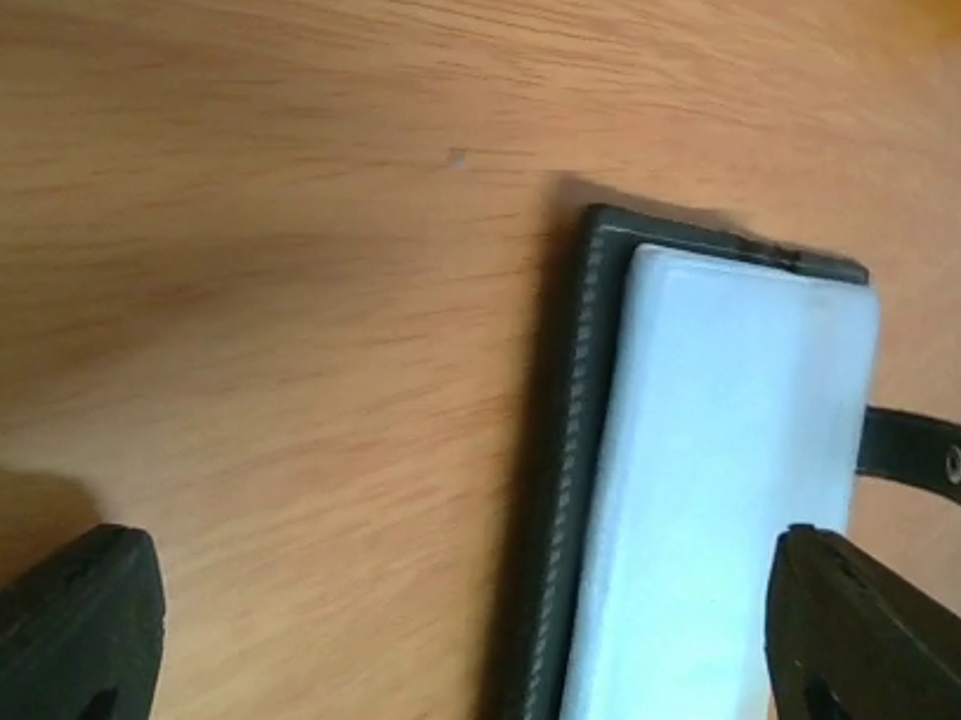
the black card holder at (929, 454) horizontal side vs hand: right
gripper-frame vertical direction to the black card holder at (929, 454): down
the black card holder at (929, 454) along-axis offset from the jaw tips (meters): 0.13
